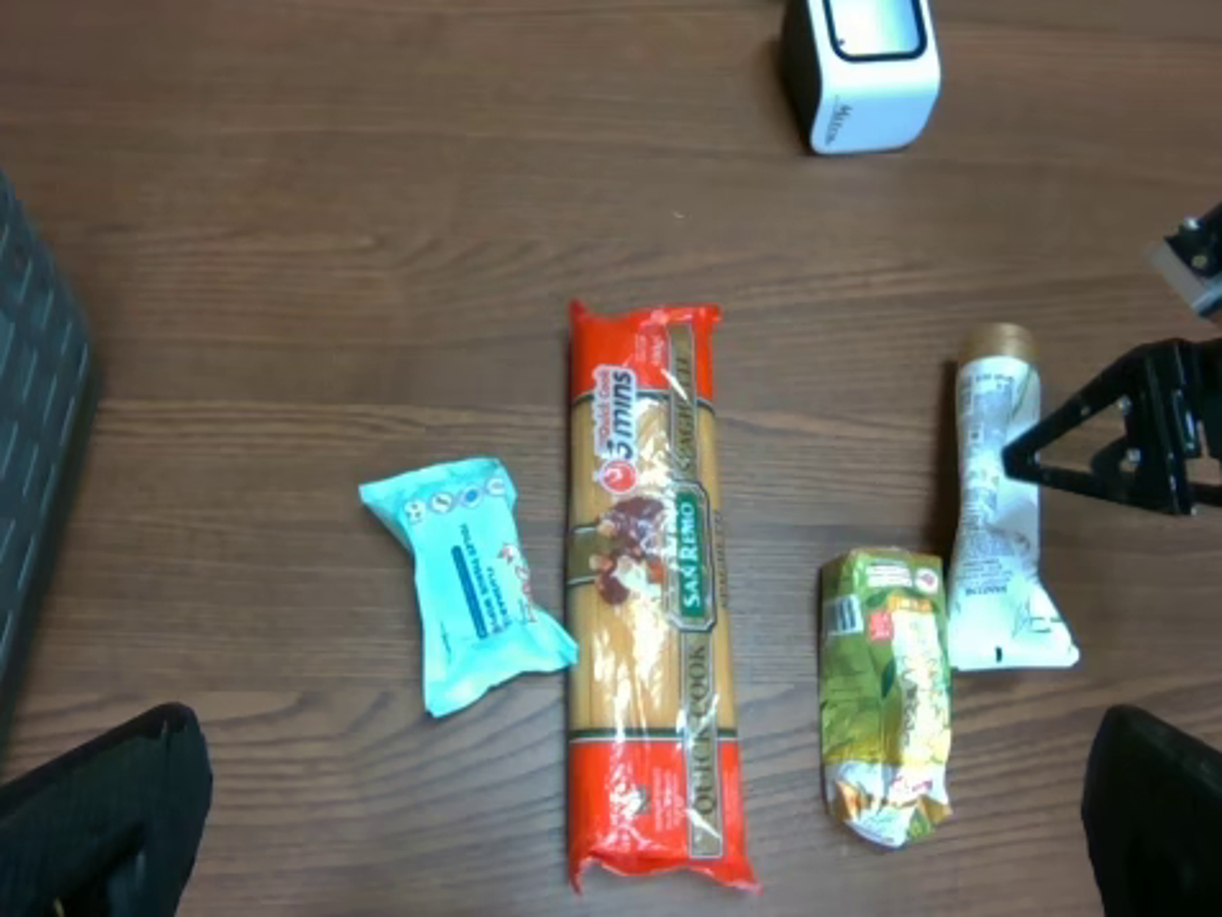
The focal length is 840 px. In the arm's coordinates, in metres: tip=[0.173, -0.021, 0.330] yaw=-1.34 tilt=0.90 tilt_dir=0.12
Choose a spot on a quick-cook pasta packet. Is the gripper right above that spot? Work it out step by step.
Quick-cook pasta packet: pixel (657, 779)
Spot straight below the gripper: (529, 818)
Offset right in the image ~ 0.057 m
Offset up in the image ~ 0.016 m
Image right, in the arm's axes = (cos(yaw), sin(yaw)) = (cos(-1.34), sin(-1.34)) = (0.229, -0.973)
Image up, in the arm's axes = (-sin(yaw), cos(yaw)) = (0.973, 0.229)
Move = offset right * image right + offset up * image up = 0.057 * (0.229, -0.973) + 0.016 * (0.973, 0.229) = (0.029, -0.052) m
Goal = tip + move = (0.173, -0.021) + (0.029, -0.052) = (0.202, -0.073) m
Length of the move = sqrt(0.029**2 + (-0.052)**2) = 0.060 m
Lined up (within 0.02 m)? 0.060 >= 0.02, so no
